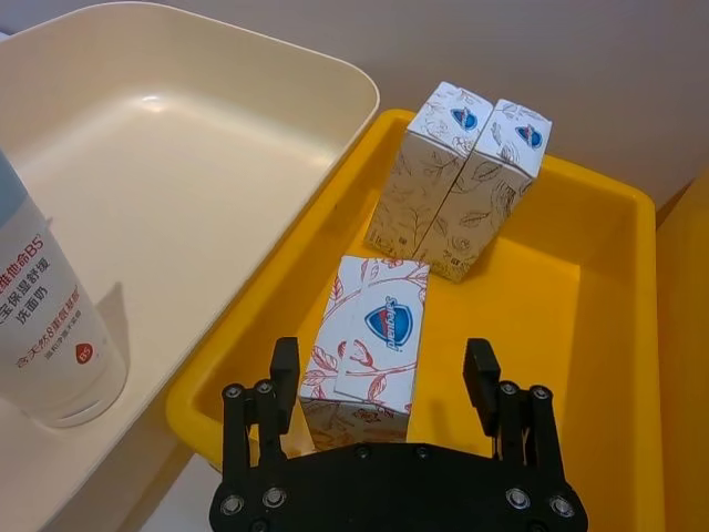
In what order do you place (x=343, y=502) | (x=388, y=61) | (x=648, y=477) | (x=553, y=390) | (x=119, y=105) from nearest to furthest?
(x=343, y=502)
(x=648, y=477)
(x=553, y=390)
(x=388, y=61)
(x=119, y=105)

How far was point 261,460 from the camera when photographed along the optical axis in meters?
0.125

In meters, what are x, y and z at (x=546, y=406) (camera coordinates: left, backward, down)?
(-0.062, -0.141, 0.046)

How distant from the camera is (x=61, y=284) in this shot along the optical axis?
0.576ft

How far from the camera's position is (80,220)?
298mm

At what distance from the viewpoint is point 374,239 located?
0.958 feet

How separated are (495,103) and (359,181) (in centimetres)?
11.4

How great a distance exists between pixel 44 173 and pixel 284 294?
0.790 feet

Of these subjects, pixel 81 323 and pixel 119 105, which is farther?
pixel 119 105

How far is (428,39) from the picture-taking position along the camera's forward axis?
28.1cm

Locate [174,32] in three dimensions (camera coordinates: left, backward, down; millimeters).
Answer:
(146, -346, -187)

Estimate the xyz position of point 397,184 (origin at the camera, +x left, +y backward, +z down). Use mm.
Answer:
(-23, -251, -47)

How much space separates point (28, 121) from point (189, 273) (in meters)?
0.176

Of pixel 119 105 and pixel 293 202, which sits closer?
pixel 293 202

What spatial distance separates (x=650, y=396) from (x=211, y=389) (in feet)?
0.593

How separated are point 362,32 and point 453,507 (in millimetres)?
291

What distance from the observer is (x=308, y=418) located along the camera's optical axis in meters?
0.146

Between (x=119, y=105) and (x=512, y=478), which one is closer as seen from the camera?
(x=512, y=478)

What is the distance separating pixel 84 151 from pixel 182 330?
19.0cm

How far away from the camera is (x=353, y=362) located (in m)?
0.140

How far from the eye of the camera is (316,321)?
262mm

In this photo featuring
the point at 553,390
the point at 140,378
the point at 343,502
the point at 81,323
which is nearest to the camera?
the point at 343,502

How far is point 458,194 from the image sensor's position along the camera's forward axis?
240 millimetres
